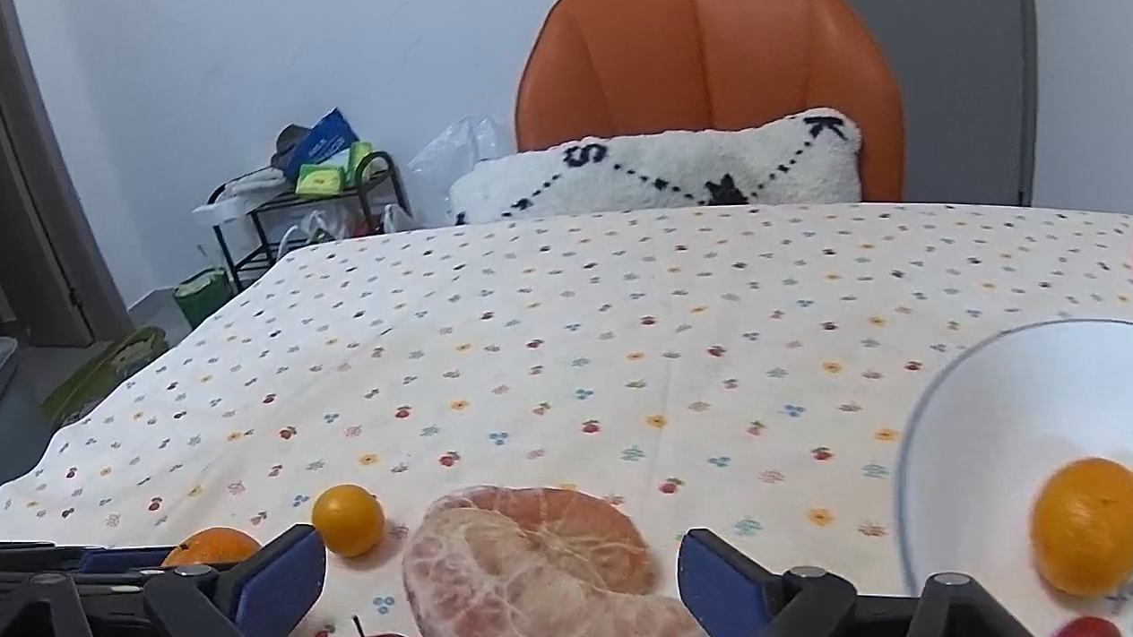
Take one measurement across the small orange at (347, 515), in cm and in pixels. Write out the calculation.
Actual size ≈ 2.5 cm
Opposite edges: (330, 488), (369, 550)
Size in pixels = sqrt((369 - 330)^2 + (550 - 488)^2) = 73 px
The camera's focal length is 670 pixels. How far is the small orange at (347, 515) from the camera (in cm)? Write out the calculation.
Distance = focal length * actual size / size in pixels = 670 * 2.5 / 73 = 22.9 cm
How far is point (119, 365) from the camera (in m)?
2.272
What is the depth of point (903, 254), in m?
0.321
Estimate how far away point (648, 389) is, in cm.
27.0
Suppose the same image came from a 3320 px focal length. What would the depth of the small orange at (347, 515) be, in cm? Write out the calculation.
Distance = focal length * actual size / size in pixels = 3320 * 2.5 / 73 = 113.7 cm
